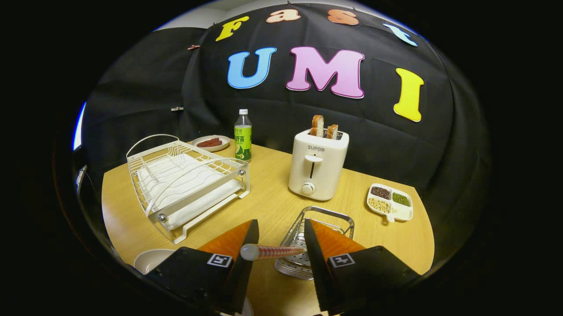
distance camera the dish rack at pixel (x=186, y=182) 32.9 cm
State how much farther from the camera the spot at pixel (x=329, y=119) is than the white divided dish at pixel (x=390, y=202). 27.3 cm
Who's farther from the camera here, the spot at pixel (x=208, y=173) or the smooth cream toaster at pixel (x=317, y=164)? the spot at pixel (x=208, y=173)
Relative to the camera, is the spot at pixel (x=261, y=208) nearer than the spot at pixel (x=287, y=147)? yes
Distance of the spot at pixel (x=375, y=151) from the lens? 54.7 cm
